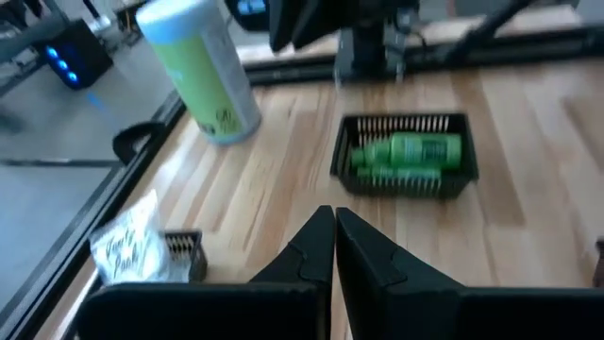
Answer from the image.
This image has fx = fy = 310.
[request] Ignore everything else; how wide is the green bottle at 430,150 (cm)? A rough figure will do. Write numbers in words.
[reply] Four centimetres.
[request] Along whichever side is longest, how long is the green bottle at 430,150 (cm)? A rough figure will do. Write numbers in words.
[reply] Thirteen centimetres.
